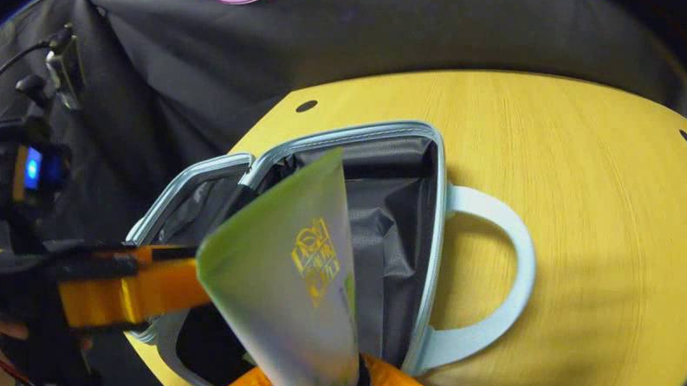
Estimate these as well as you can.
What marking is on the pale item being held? It has a yellow-gold printed emblem on it.
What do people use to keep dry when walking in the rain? An umbrella or a raincoat.
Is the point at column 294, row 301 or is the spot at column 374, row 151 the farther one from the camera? The spot at column 374, row 151
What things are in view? An open case, a pale green-edged item, orange gripper fingers, a table and dark fabric.
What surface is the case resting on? It is resting on a yellowish wood-grain table.
